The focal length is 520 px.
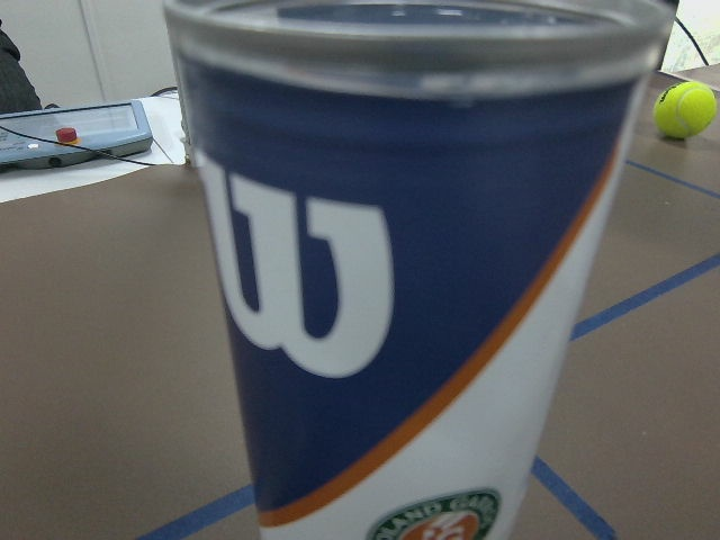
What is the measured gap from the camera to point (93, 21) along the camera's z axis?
203.2 centimetres

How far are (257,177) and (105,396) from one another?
0.27 meters

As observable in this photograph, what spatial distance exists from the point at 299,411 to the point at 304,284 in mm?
28

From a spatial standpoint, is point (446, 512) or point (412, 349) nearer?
point (412, 349)

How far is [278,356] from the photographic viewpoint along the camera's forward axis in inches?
3.43

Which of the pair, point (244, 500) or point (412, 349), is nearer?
point (412, 349)

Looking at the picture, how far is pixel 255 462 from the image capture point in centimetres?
11.8

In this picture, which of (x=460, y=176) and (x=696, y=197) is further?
(x=696, y=197)

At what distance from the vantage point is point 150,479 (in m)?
0.25

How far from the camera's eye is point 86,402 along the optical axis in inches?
11.40

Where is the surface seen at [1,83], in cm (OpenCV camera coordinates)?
(-74.6, -39.2, 108.0)

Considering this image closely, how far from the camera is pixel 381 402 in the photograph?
8.4cm

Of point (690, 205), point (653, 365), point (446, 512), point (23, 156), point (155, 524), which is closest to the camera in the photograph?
point (446, 512)

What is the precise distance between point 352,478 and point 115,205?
46.1 centimetres

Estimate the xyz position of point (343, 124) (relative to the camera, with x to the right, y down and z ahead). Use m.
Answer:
(-0.002, -0.021, 0.075)

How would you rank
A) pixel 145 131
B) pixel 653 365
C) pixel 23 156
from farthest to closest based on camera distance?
pixel 145 131 → pixel 23 156 → pixel 653 365

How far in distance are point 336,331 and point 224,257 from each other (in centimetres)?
2.3

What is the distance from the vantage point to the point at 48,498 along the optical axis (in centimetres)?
24.1

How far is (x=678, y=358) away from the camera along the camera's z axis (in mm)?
323

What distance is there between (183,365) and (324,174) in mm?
273

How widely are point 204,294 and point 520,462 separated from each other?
0.27m

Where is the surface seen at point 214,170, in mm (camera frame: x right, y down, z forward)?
(-22, -15, 79)

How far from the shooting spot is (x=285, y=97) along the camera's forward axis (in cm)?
7.9
